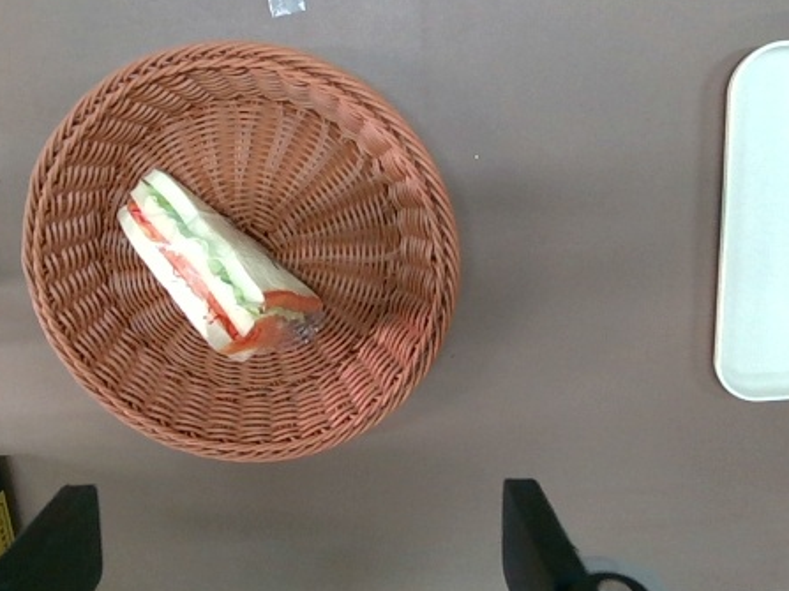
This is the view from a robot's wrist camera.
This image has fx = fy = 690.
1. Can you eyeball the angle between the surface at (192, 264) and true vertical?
about 47°
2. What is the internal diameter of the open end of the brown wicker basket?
about 27.5 centimetres
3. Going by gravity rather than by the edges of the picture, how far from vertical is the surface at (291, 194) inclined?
about 90°
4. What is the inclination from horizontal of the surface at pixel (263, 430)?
about 57°
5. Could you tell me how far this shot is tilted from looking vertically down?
about 18°
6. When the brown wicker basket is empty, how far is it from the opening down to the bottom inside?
about 4.5 centimetres
